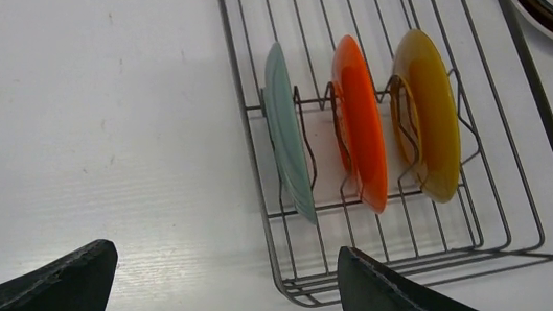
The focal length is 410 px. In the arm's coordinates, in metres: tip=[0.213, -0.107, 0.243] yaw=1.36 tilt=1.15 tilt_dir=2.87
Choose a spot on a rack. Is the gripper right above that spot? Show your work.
Rack: at (297, 0)
Going straight down, the gripper lands at: (199, 290)
Error right in the image: about 0.096 m
Error up in the image: about 0.317 m
Image right, in the arm's axes = (cos(yaw), sin(yaw)) = (cos(1.36), sin(1.36)) = (0.209, 0.978)
Image up, in the arm's axes = (-sin(yaw), cos(yaw)) = (-0.978, 0.209)
Move = error right * image right + error up * image up = 0.096 * (0.209, 0.978) + 0.317 * (-0.978, 0.209) = (-0.290, 0.160) m
New position = tip + move = (0.213, -0.107) + (-0.290, 0.160) = (-0.077, 0.053) m
Distance to move = sqrt((-0.290)^2 + 0.160^2) = 0.331 m
Lined up (within 0.02 m)? 0.331 >= 0.02, so no
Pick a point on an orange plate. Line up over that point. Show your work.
Orange plate: at (358, 115)
Going straight down, the gripper lands at: (199, 290)
Error right in the image: about 0.101 m
Error up in the image: about 0.115 m
Image right, in the arm's axes = (cos(yaw), sin(yaw)) = (cos(1.36), sin(1.36)) = (0.209, 0.978)
Image up, in the arm's axes = (-sin(yaw), cos(yaw)) = (-0.978, 0.209)
Move = error right * image right + error up * image up = 0.101 * (0.209, 0.978) + 0.115 * (-0.978, 0.209) = (-0.091, 0.123) m
New position = tip + move = (0.213, -0.107) + (-0.091, 0.123) = (0.122, 0.016) m
Distance to move = sqrt((-0.091)^2 + 0.123^2) = 0.153 m
Already lined up (within 0.02 m)? 0.153 >= 0.02, so no
